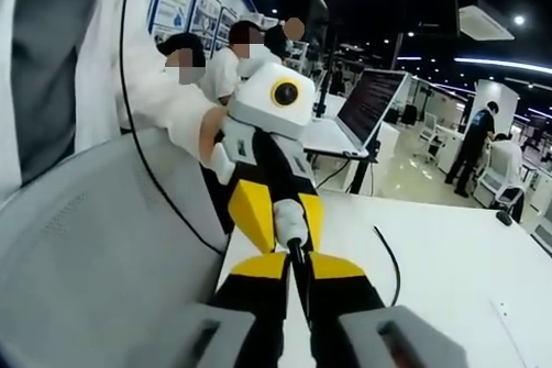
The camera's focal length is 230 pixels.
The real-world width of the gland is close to 18 millimeters.
